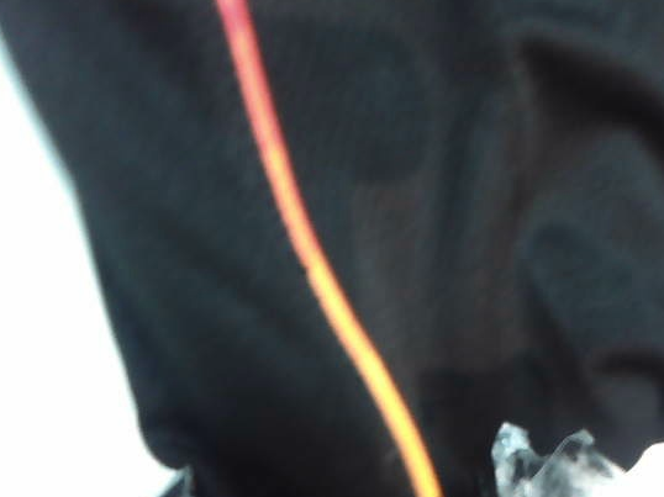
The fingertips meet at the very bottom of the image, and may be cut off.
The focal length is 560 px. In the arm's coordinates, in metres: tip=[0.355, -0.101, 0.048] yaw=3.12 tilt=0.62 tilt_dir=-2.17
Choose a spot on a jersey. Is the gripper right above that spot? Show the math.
Jersey: pixel (204, 283)
Spot straight below the gripper: (313, 470)
Error right in the picture ≈ -0.021 m
Error up in the picture ≈ 0.035 m
Picture right, in the arm's axes = (cos(yaw), sin(yaw)) = (cos(3.12), sin(3.12)) = (-1.000, 0.022)
Picture up, in the arm's axes = (-sin(yaw), cos(yaw)) = (-0.022, -1.000)
Move = error right × picture right + error up × picture up = -0.021 × (-1.000, 0.022) + 0.035 × (-0.022, -1.000) = (0.020, -0.035) m
Target = tip + move = (0.355, -0.101) + (0.020, -0.035) = (0.375, -0.136) m
Length of the move = √(0.020² + (-0.035)²) = 0.040 m
Lined up (within 0.02 m)? 0.040 ≥ 0.02, so no
